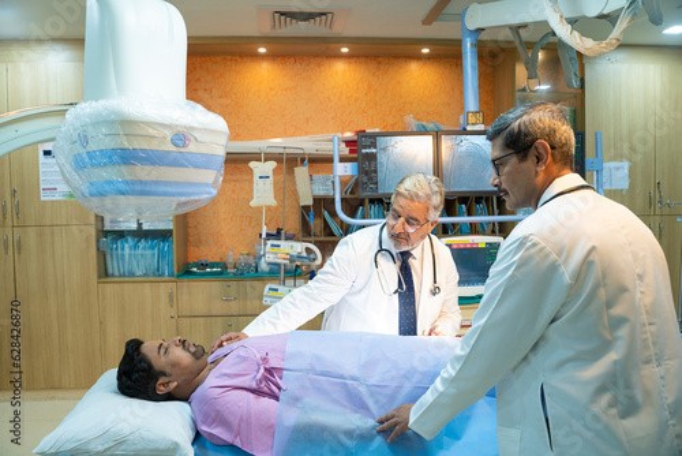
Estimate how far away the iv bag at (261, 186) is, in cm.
372.9
